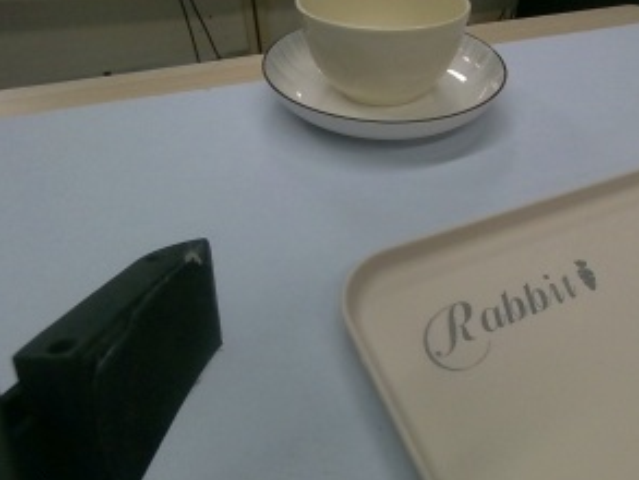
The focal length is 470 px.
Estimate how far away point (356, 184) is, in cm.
29.0
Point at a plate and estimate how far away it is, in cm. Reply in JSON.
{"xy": [450, 101], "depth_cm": 35.8}
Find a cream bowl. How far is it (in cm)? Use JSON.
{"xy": [365, 49], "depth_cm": 29.3}
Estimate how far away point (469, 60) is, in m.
0.384
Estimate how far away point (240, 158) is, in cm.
30.4
